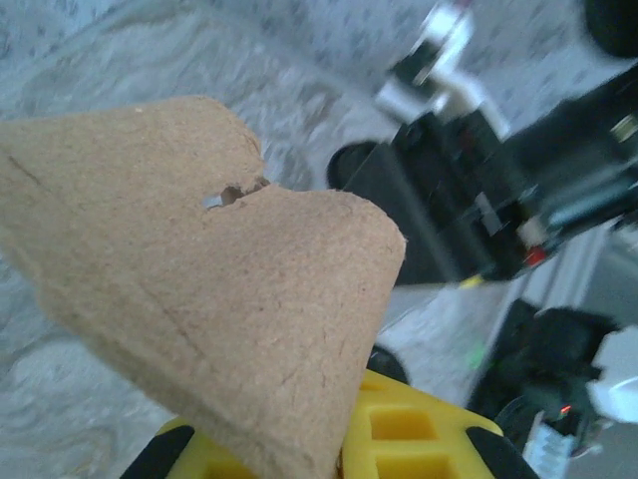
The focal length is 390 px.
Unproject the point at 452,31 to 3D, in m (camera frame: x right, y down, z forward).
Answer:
(0.063, -0.103, 0.191)

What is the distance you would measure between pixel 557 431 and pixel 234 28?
2.388ft

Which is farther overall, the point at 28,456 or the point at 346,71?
the point at 346,71

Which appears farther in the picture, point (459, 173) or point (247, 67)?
point (247, 67)

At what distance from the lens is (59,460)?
368mm

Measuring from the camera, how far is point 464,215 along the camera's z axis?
0.140 m

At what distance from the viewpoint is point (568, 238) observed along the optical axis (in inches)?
6.97

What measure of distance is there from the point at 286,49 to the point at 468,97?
519mm

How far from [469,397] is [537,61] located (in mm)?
415

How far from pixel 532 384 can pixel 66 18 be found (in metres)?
0.774

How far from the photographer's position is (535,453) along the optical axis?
1.398 feet

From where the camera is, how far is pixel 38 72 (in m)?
0.551

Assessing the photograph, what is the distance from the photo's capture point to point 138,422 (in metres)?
0.389

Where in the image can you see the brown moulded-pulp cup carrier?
(199, 298)

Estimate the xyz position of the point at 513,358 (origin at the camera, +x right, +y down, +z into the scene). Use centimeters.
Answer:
(20.4, 12.7, 41.6)

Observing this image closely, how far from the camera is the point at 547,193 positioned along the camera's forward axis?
0.538ft

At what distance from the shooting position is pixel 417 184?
0.149 metres

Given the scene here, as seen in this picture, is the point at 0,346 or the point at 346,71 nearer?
the point at 0,346
